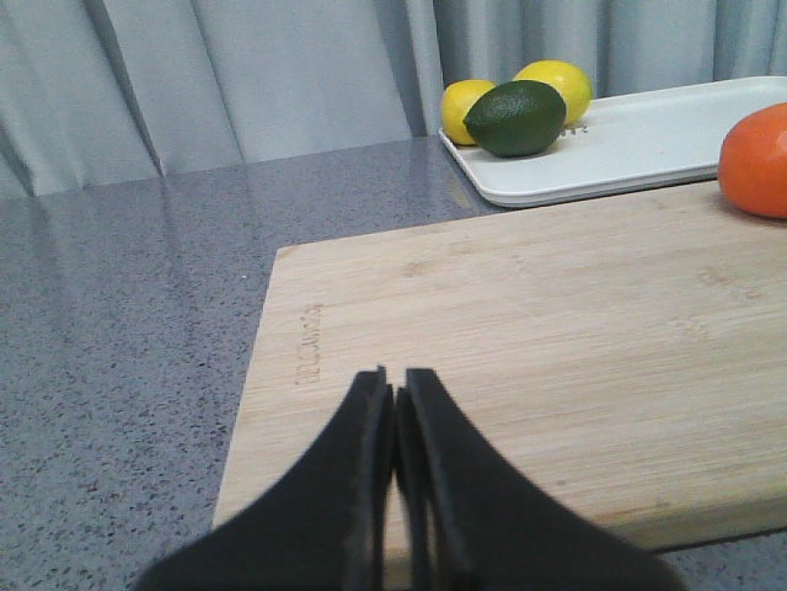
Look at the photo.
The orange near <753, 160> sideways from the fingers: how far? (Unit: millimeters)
right 184
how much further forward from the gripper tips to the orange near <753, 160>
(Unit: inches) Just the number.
8.2
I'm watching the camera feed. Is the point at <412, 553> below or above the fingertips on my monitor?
below
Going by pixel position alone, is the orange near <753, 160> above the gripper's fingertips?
yes
